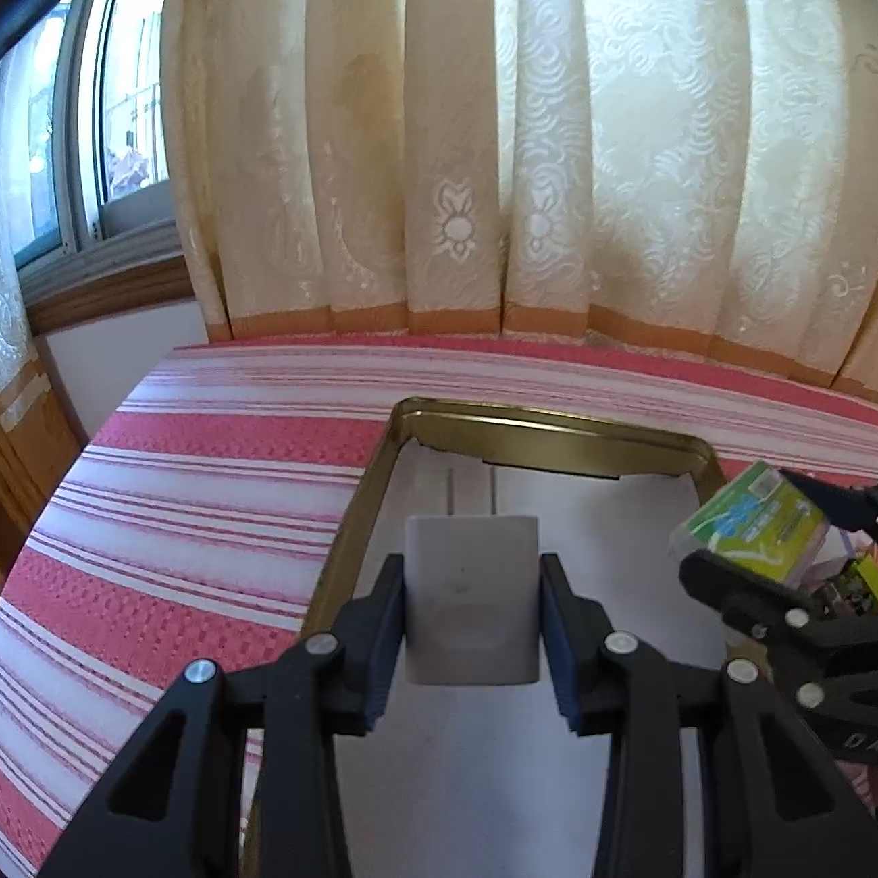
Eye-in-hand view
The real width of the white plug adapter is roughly 3.5 centimeters.
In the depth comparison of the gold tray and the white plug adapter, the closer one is the white plug adapter.
